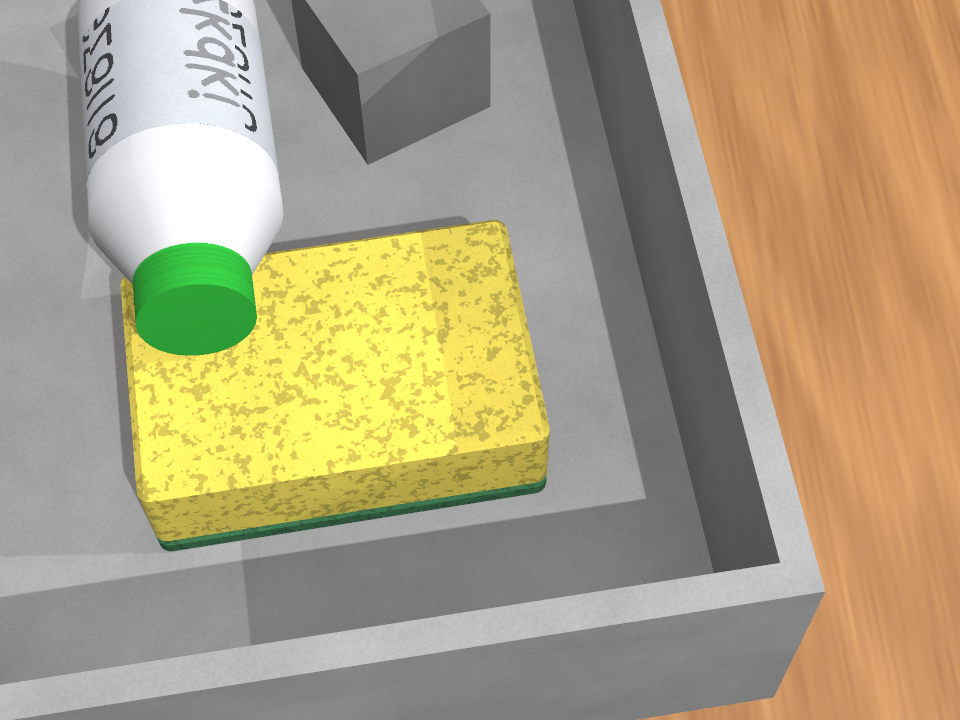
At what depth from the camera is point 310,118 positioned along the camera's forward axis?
0.509 meters

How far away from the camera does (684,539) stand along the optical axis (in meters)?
0.440

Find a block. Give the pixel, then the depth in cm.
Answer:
(395, 66), 46.9 cm

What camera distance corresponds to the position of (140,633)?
1.407 ft

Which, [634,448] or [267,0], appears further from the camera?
[267,0]

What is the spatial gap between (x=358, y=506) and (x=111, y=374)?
8.6 centimetres

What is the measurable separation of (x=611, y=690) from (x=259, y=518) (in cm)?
10.3

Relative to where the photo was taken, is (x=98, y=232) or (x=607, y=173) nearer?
(x=98, y=232)

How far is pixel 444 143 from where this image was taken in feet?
1.653

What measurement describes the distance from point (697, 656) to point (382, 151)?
0.193 meters

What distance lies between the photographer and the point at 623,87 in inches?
18.28

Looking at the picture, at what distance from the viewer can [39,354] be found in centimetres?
46.9

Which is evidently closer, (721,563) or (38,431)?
(721,563)

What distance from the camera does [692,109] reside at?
1.684 ft

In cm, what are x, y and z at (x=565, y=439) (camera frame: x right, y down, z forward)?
(2.4, 2.2, 45.5)

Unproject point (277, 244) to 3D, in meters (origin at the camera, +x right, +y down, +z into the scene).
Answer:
(-0.060, -0.034, 0.487)

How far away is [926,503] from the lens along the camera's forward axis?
1.471 ft

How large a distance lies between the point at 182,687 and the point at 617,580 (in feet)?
0.434
